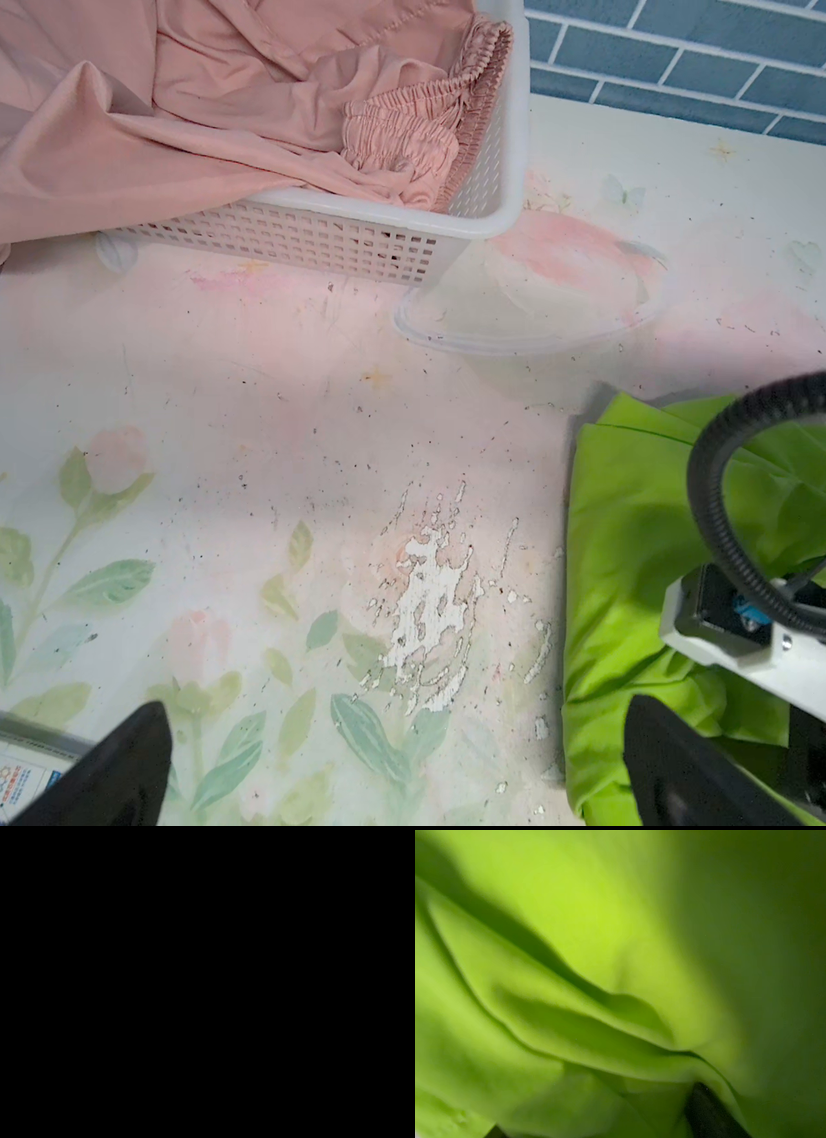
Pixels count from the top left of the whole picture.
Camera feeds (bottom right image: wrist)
Question: Quick one: is the green cloth at pixel x=565, y=903 leftward of the tool tip?
Answer: yes

Question: How far forward until the jaws are level with the green cloth at pixel x=565, y=903? Use centimeters. Roughly is fine. Tell me briefly.
Answer: Approximately 1 cm.

